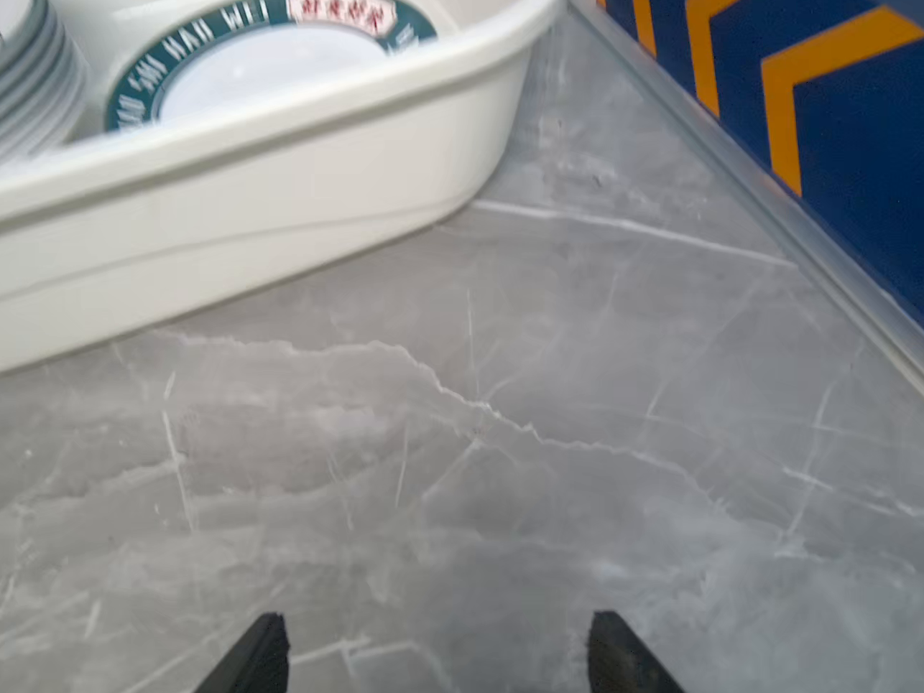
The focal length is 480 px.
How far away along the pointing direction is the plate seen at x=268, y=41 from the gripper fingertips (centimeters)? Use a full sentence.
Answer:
The approach depth from the fingertips to the plate seen at x=268, y=41 is about 29.8cm.
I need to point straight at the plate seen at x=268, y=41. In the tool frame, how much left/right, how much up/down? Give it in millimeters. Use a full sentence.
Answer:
To center the plate seen at x=268, y=41 on the tool axis, the gripper moves 102mm left and 119mm up.
